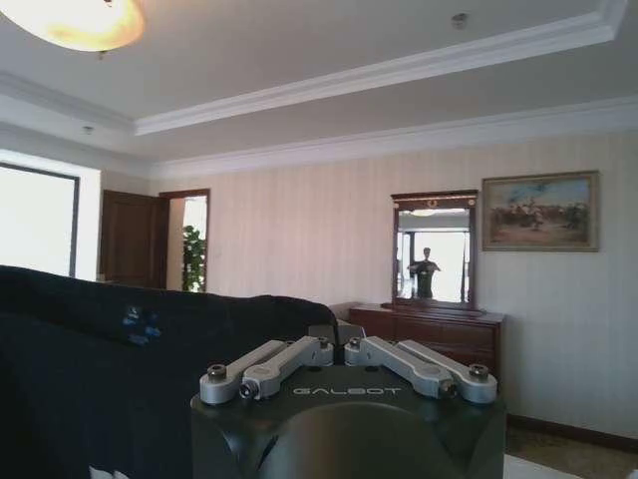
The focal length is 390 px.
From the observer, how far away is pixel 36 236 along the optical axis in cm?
411.5

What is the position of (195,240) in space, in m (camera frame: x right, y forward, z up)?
(-1.496, 4.919, 0.024)

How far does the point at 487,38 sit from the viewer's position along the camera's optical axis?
227.3 centimetres

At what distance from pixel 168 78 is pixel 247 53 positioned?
0.76 meters

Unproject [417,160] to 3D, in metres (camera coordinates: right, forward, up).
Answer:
(0.912, 3.474, 0.737)

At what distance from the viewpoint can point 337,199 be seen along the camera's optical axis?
383.9 cm

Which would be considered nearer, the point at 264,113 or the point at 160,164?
the point at 264,113

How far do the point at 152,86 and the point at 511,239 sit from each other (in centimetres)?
306.3

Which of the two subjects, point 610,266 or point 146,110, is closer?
point 610,266

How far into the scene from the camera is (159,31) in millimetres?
2275

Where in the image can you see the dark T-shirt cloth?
(100, 379)

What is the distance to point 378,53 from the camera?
2473 mm

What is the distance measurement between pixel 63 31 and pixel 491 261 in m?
3.07

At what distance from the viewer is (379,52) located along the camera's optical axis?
245.9cm

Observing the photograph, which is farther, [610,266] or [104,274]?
[104,274]

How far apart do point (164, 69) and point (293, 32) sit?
1.06 meters

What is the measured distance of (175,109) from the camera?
137.04 inches

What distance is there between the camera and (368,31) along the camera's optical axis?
2.23m
